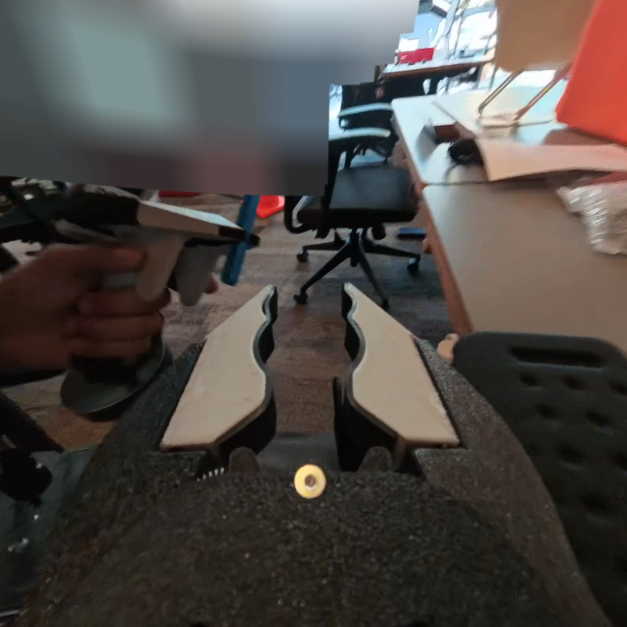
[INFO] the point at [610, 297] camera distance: 24 centimeters
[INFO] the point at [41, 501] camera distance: 19 centimeters
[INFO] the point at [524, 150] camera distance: 46 centimeters
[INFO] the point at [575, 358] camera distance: 18 centimeters
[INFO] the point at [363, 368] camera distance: 8 centimeters
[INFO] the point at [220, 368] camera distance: 8 centimeters
